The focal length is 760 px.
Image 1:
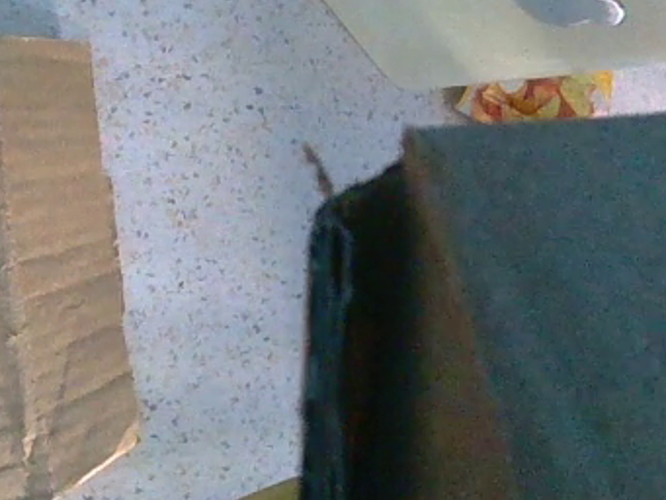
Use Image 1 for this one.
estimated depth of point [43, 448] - 26.9 cm
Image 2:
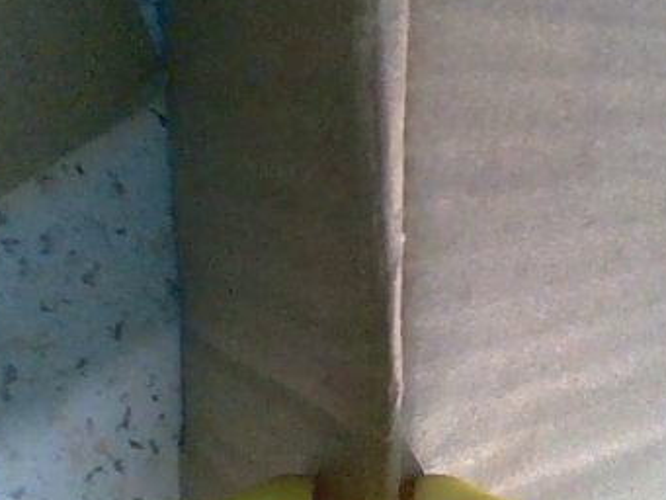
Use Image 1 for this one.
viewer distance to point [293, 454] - 35.8 cm
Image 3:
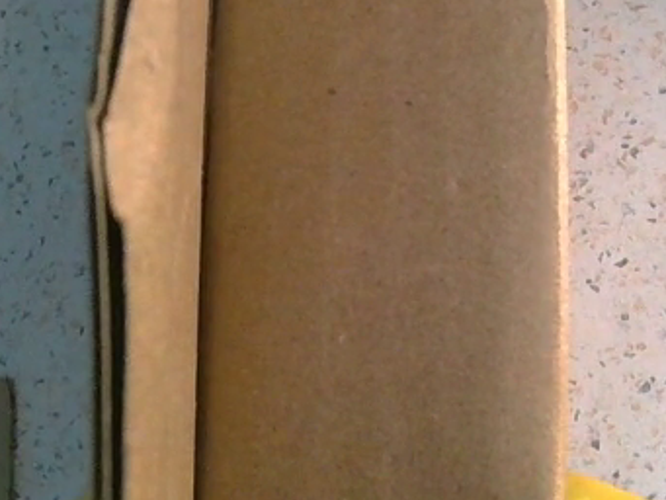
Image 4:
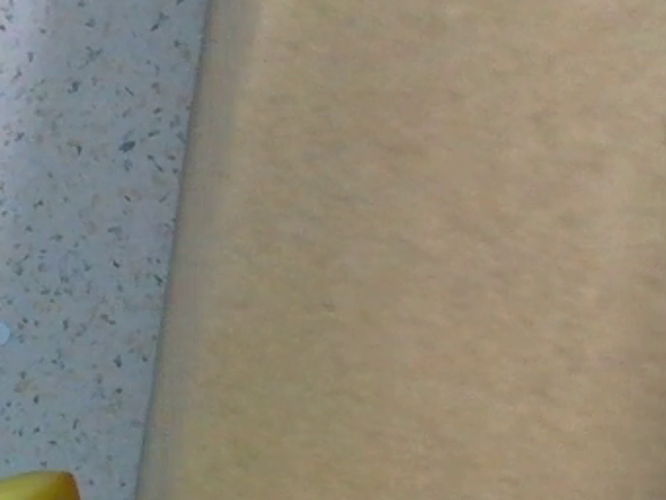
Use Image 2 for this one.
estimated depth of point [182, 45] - 10.2 cm
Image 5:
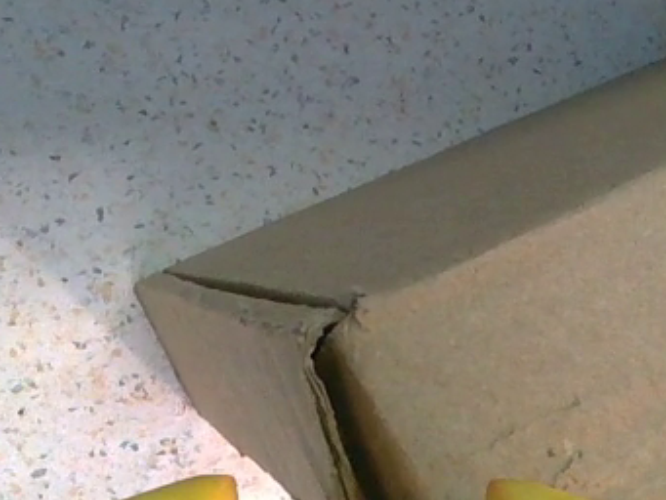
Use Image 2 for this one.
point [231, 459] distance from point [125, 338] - 2.4 cm
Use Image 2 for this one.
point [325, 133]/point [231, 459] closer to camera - Point [325, 133]
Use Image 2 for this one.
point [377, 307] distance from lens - 8.4 cm
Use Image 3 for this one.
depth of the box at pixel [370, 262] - 7.6 cm
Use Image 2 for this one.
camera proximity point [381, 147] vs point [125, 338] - Point [381, 147]
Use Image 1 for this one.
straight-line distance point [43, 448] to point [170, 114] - 13.5 cm
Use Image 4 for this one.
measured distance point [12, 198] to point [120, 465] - 9.1 cm
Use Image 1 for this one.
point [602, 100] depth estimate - 47.8 cm
